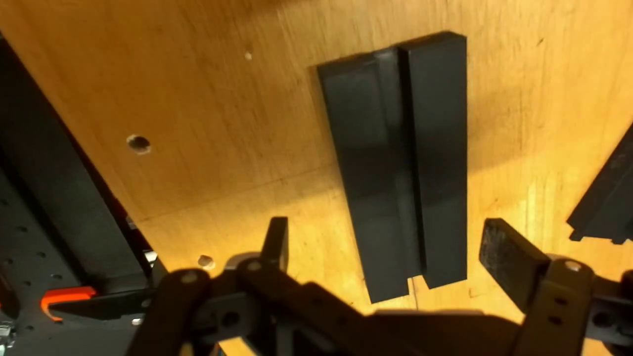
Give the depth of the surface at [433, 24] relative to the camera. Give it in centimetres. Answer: 16.1
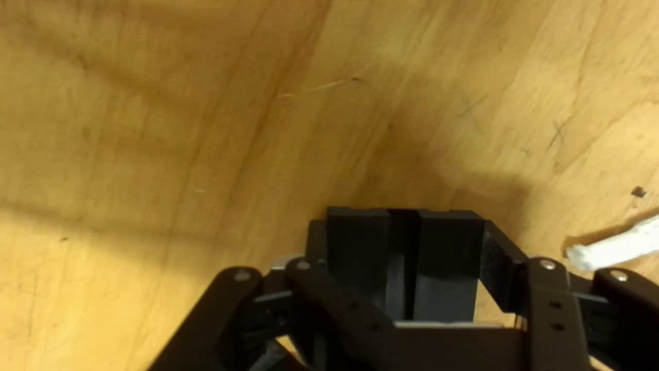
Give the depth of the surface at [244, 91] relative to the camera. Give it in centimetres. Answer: 14.7
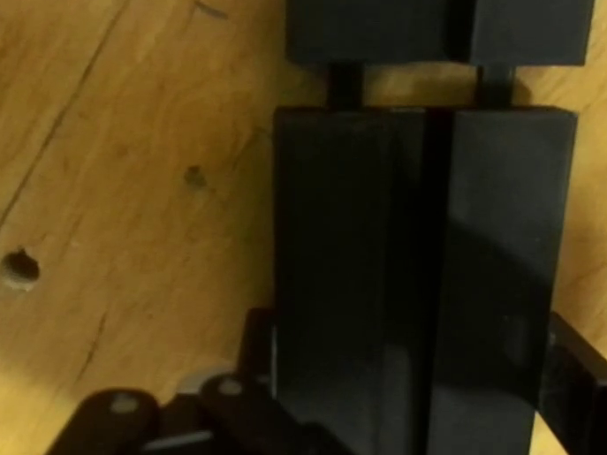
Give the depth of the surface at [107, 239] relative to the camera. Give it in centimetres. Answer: 15.5
